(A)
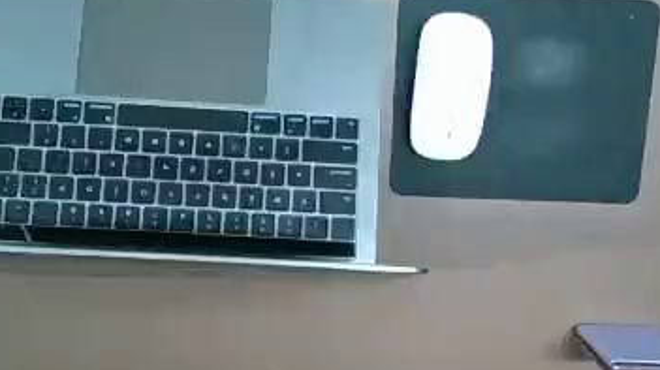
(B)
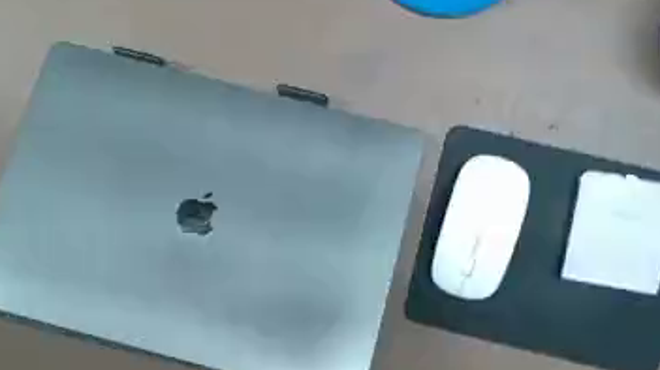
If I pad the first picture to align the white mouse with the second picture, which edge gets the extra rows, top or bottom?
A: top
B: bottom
A
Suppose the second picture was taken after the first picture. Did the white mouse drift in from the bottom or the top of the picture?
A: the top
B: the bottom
A
